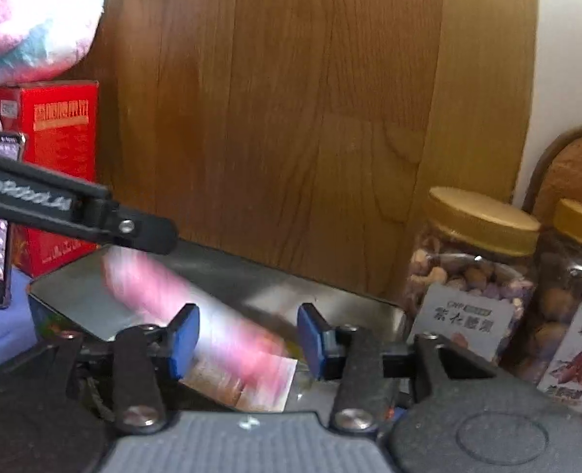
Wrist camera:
Looking through the camera, the point at (83, 66) is about 13.9 in away.
Of the point at (493, 66) and the point at (150, 140), the more remote from the camera is the point at (150, 140).
The range from the camera to the point at (457, 31) is 9.6 in.
Seen from the camera, the point at (309, 167) lies at a depth of 13.1 in.
